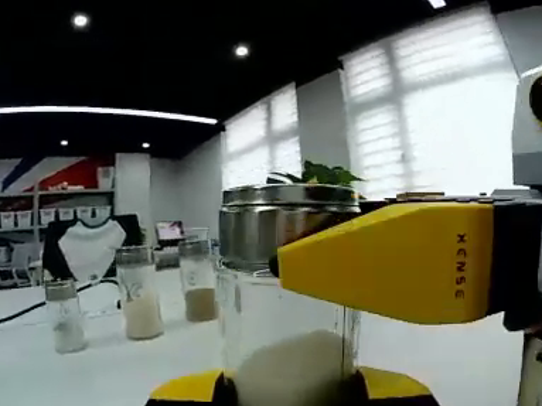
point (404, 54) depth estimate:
2321 mm
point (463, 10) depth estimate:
1814 mm
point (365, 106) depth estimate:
2662 mm
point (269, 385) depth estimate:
78 mm
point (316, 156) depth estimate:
3084 mm
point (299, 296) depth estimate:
76 mm
